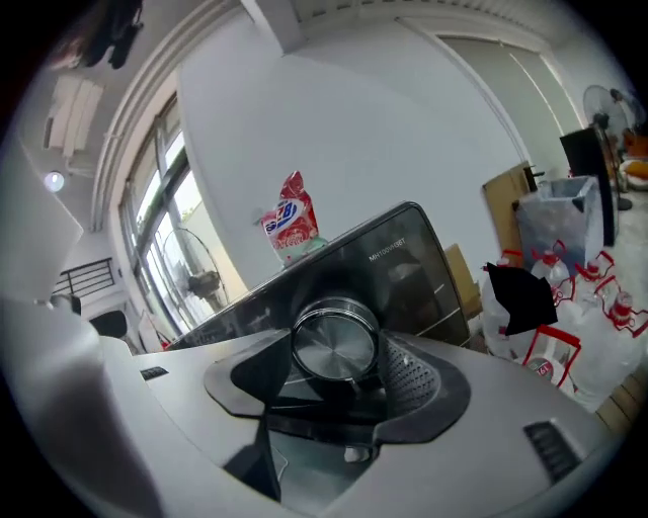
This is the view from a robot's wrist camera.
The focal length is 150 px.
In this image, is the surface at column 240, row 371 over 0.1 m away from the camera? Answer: no
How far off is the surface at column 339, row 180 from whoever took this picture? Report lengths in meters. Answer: 0.806 m
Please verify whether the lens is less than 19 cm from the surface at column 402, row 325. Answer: yes
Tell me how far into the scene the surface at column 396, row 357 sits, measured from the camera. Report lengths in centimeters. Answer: 8.2 cm
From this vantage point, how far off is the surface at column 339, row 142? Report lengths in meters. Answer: 0.755 m
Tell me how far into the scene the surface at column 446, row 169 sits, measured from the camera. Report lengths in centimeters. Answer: 69.5 cm
